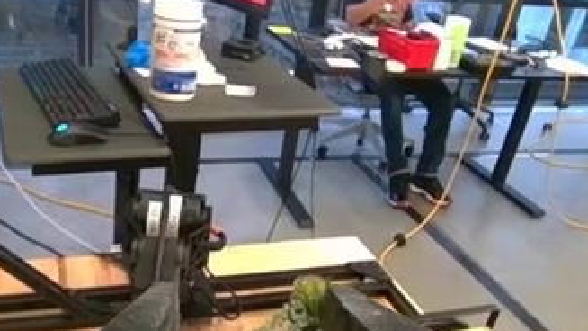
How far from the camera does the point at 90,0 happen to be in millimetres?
3428

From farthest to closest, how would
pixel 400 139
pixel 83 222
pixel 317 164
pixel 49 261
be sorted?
pixel 317 164 > pixel 400 139 > pixel 83 222 > pixel 49 261

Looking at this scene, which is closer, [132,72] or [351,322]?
[351,322]

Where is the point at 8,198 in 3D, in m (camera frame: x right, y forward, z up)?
(-1.339, 2.572, -0.152)

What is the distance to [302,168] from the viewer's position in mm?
3417

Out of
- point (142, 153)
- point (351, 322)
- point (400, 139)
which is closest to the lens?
point (351, 322)

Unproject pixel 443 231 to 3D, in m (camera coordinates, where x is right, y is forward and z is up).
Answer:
(0.729, 3.029, -0.332)

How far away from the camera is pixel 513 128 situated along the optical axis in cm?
344.9

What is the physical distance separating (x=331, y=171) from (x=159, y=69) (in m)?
2.233

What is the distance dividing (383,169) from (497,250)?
2.561 feet

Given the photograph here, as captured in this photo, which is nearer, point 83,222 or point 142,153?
point 142,153

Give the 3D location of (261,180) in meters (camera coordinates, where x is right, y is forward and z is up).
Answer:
(-0.182, 3.159, -0.085)

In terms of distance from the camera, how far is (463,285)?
2.621 metres

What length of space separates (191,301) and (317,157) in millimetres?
2734

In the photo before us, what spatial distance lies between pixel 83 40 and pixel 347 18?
1.565 meters

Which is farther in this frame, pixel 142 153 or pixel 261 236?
pixel 261 236

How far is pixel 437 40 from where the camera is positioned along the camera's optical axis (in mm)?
2685

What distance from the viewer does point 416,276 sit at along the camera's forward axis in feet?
8.632

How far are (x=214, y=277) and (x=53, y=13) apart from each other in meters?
2.972

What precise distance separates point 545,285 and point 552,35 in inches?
93.44

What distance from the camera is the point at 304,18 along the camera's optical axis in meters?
3.943

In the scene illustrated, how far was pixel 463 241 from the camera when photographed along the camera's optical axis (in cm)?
296.7

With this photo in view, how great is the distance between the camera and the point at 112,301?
860 mm
